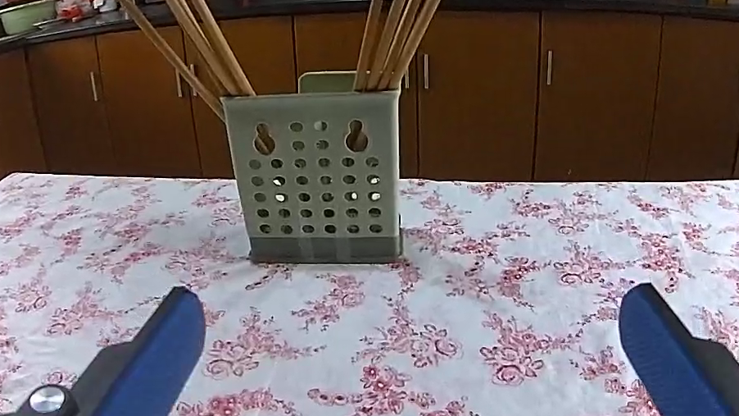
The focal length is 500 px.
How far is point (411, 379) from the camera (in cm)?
27.5
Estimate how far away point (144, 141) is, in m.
1.59
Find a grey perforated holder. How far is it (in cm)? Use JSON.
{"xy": [317, 153], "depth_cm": 35.9}
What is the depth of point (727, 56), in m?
1.44
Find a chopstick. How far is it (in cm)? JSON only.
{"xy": [363, 60], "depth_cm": 33.5}
